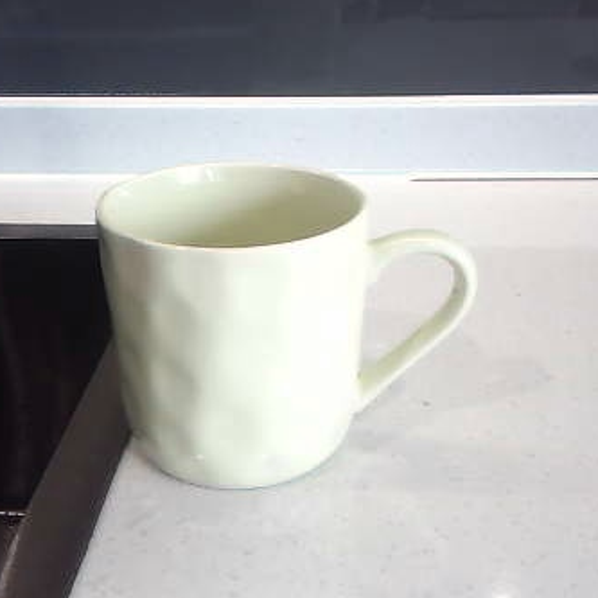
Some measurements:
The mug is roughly 0.122 m across.
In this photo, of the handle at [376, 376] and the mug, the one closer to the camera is the mug.
